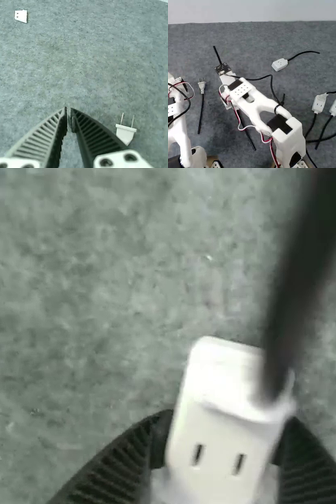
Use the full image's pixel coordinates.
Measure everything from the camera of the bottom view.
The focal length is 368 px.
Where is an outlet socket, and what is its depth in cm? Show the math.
Location: (225, 437)
Edge pixels: (172, 421), (275, 448)
Apparent size = sqrt((275 - 172)^2 + (448 - 421)^2) = 106 px
True size: about 3.2 cm
Distance from the camera = focal length * true size / apparent size = 368 * 3.2 / 106 = 11.1 cm
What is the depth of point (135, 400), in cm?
13.7
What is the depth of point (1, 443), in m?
0.14
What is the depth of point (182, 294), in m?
0.13
